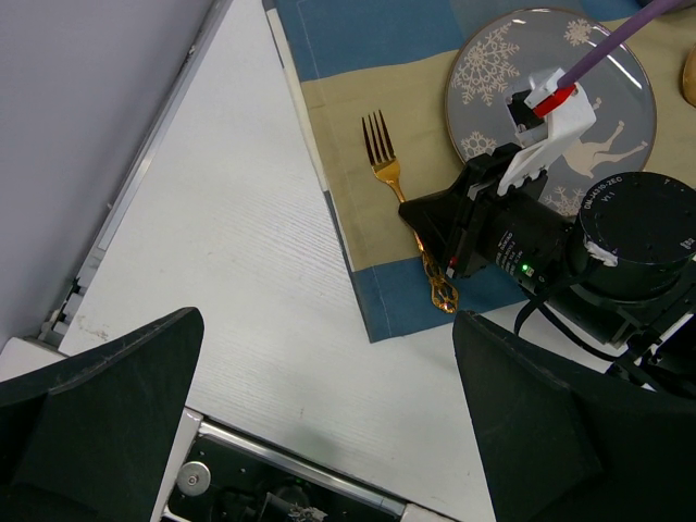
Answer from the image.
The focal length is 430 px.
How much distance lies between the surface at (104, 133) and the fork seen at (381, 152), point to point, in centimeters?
25.8 centimeters
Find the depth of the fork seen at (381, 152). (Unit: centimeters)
41.1 centimeters
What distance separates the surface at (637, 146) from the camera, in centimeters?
41.6 centimeters
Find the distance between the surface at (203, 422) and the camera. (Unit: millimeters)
386 millimeters
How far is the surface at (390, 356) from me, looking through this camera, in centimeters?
39.8 centimeters
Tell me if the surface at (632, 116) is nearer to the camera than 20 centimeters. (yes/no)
no
